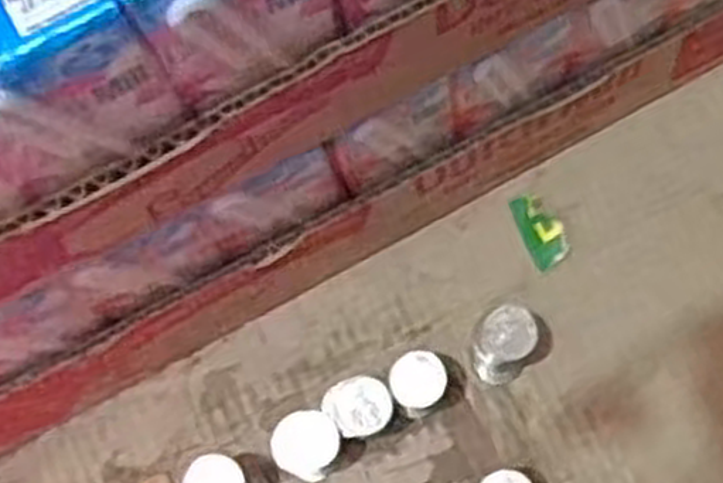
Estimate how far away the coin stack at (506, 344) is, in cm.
47.2
